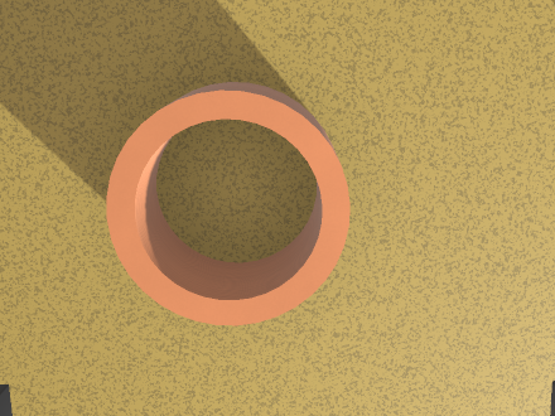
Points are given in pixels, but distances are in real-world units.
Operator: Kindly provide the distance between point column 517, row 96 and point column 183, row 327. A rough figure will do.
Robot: about 196mm
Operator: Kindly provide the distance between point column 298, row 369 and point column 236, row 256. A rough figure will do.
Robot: about 67mm
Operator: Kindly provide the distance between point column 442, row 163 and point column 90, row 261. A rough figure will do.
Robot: about 175mm
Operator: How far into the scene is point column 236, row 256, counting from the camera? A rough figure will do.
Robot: about 334mm
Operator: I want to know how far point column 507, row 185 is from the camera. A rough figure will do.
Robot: about 324mm
